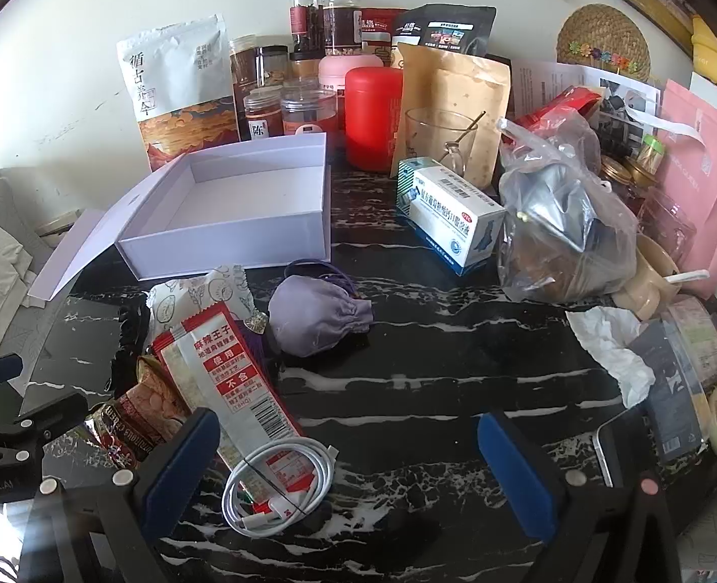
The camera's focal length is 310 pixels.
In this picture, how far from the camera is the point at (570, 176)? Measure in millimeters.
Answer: 193 mm, roughly.
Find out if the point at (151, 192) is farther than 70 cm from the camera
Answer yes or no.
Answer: No
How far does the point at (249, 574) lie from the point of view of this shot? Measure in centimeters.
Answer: Looks like 12.3 cm.
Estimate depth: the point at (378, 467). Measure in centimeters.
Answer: 17.9 cm from the camera.
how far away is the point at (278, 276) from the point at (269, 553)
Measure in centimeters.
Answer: Straight line: 23.9 cm.
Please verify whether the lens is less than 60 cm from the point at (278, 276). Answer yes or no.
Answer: Yes
